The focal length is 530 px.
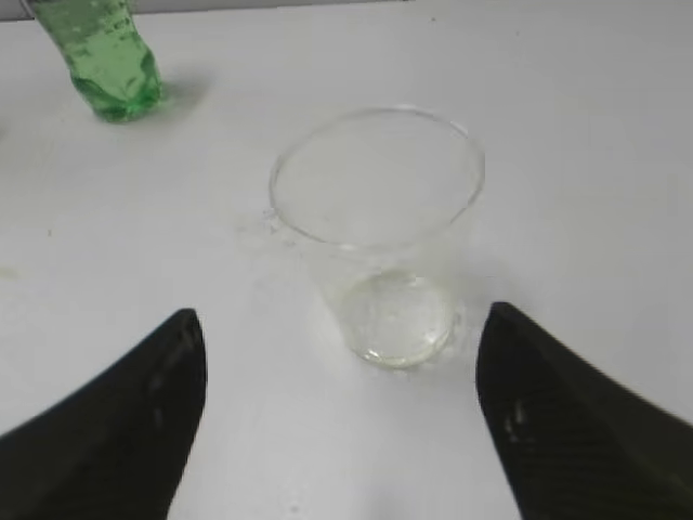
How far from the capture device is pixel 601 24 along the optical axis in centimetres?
38.3

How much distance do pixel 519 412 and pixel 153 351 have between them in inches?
2.71

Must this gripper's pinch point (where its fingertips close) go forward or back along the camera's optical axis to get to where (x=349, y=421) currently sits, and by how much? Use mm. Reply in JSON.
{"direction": "forward", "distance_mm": 94}

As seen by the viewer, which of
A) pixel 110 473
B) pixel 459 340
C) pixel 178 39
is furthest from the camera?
pixel 178 39

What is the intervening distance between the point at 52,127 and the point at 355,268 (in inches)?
12.99

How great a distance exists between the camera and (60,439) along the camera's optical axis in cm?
7.0

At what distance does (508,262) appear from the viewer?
0.26 m

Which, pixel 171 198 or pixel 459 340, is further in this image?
pixel 171 198

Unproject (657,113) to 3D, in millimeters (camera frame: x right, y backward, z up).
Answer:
(180, -313, 74)

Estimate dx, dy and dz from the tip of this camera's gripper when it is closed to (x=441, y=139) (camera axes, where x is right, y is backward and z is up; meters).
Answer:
(0.035, -0.074, 0.063)

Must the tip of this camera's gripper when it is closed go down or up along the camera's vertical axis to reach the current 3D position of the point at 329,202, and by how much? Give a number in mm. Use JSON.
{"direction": "up", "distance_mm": 41}

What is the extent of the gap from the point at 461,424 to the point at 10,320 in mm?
232

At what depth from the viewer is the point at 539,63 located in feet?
1.19

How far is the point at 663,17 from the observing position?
0.38 meters

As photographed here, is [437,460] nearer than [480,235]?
Yes

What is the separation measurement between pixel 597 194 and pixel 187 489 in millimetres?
236

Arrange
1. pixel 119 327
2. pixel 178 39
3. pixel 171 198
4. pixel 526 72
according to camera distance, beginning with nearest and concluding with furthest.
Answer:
pixel 119 327, pixel 171 198, pixel 526 72, pixel 178 39

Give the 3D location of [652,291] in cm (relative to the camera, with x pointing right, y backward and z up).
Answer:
(13.4, -23.6, -2.3)

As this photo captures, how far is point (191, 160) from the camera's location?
1.138ft

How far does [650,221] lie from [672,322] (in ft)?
0.19

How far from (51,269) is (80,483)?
27.1cm

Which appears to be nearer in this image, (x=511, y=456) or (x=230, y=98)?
(x=511, y=456)

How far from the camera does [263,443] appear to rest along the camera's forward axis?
21.4cm

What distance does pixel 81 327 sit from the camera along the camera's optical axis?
26.7 centimetres

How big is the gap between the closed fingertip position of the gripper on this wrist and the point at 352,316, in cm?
9.0

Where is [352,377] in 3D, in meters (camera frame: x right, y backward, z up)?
(0.001, -0.228, -0.059)

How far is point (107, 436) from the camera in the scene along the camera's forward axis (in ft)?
0.24
